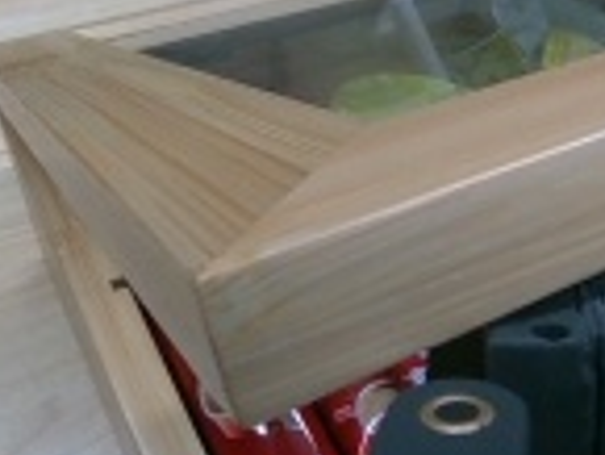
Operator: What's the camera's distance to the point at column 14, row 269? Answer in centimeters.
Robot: Around 31.9 centimeters
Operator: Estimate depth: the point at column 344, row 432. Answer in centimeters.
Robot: Around 19.8 centimeters
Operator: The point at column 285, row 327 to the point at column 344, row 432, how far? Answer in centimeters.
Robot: Around 12.9 centimeters
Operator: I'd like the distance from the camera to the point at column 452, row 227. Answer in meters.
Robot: Around 0.078 meters
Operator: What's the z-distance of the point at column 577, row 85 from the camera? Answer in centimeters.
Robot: Around 9.7 centimeters
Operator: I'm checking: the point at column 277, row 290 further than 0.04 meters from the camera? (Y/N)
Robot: Y
